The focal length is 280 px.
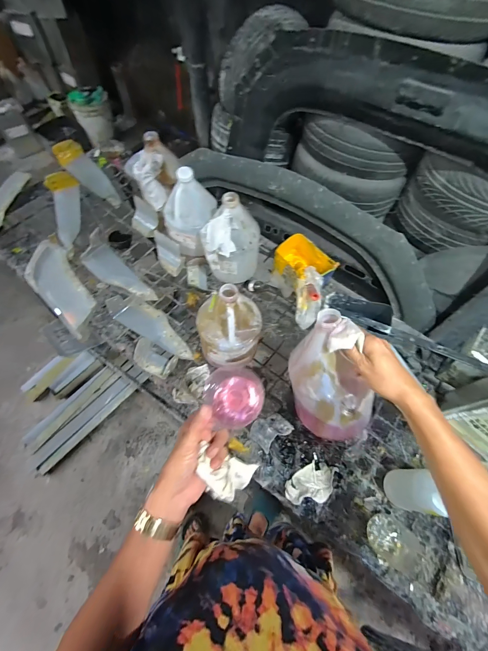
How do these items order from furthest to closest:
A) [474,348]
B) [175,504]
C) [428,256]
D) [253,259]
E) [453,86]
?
[428,256] → [453,86] → [253,259] → [474,348] → [175,504]

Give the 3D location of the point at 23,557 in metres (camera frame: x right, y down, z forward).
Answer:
(-0.947, 0.992, 1.213)

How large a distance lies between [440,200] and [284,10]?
1.330 m

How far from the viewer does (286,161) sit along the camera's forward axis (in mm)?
1982

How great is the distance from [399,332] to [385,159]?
1154 mm

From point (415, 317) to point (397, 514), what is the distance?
110.6 centimetres

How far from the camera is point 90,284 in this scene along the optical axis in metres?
0.943

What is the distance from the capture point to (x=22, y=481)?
1.335m

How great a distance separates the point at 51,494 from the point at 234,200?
1537 millimetres

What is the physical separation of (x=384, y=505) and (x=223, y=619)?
531 millimetres

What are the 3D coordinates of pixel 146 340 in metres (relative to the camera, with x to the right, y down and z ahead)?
(-0.289, 0.043, 0.837)

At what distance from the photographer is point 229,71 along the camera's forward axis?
1.707m

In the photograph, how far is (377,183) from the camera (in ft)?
5.131

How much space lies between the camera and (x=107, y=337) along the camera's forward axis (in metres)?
0.832

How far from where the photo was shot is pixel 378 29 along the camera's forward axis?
108.3cm

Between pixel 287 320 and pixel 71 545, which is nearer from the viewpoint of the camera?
pixel 287 320

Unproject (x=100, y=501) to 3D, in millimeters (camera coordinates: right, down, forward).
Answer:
(-672, 826, 1327)

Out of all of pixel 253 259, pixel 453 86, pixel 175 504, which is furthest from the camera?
pixel 453 86

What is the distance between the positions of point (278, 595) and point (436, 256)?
5.737 ft

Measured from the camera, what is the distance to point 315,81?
127.9 centimetres

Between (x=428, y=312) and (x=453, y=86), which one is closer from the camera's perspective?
(x=453, y=86)

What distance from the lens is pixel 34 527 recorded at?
1.263 m
